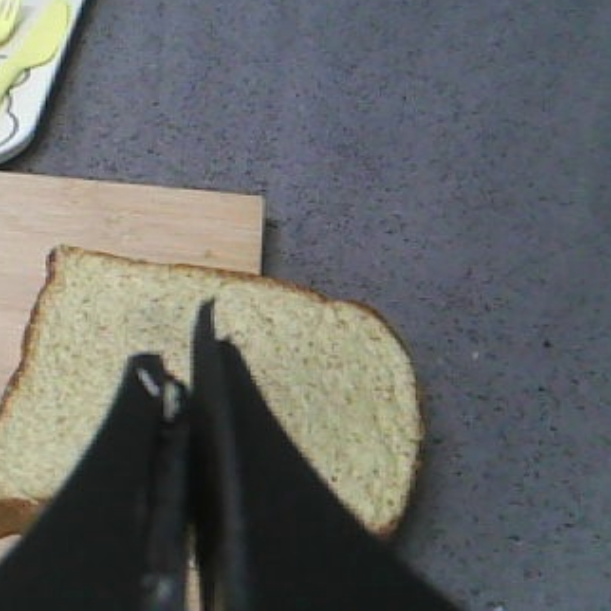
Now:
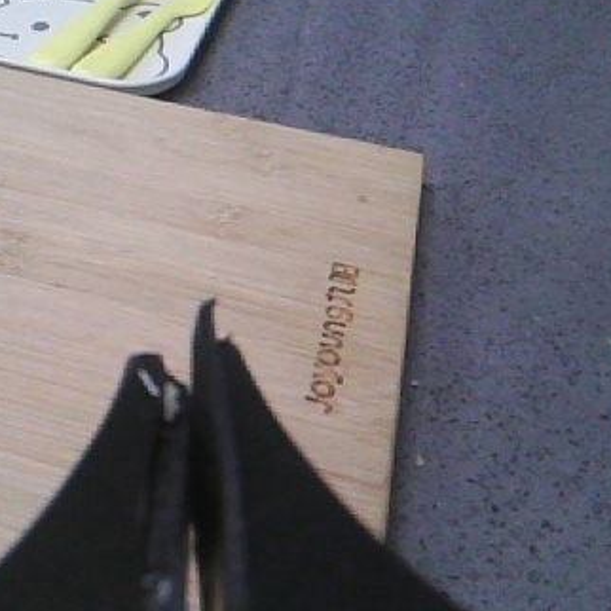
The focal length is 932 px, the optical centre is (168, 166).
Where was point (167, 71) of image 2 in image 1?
[16, 133]
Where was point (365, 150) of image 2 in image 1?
[209, 200]
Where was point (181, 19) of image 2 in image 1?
[27, 71]
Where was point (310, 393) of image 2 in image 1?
hidden
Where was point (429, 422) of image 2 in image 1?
hidden
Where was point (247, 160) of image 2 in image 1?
[97, 228]
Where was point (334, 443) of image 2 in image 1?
hidden
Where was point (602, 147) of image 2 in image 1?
[431, 155]
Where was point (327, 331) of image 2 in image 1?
hidden
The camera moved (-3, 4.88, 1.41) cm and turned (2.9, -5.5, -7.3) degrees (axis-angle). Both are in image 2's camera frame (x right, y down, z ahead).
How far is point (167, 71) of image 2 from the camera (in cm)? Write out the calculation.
Same point in image 1: (16, 133)
Lens distortion: small
Without the rotation = (16, 133) rotated by (-2.9, 5.5, 7.3) degrees = (109, 167)
Parallax in y = 167 − 71 = 96 px
Pixels from centre = 167 − 166 = 1 px
Depth = (focal length × move down − pixels from centre × move ahead) / parallax = (932 × 4.88 − 1 × 1.41) / 96 = (4548.16 − 1.41) / 96 = 4546.75 / 96 = 47.4 cm
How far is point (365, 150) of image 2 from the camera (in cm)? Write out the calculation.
Same point in image 1: (209, 200)
Lens distortion: small
Without the rotation = (209, 200) rotated by (-2.9, 5.5, 7.3) degrees = (292, 259)
Parallax in y = 259 − 150 = 109 px
Pixels from centre = 259 − 166 = 93 px
Depth = (focal length × move down − pixels from centre × move ahead) / parallax = (932 × 4.88 − 93 × 1.41) / 109 = (4548.16 − 131.13) / 109 = 4417.03 / 109 = 40.5 cm
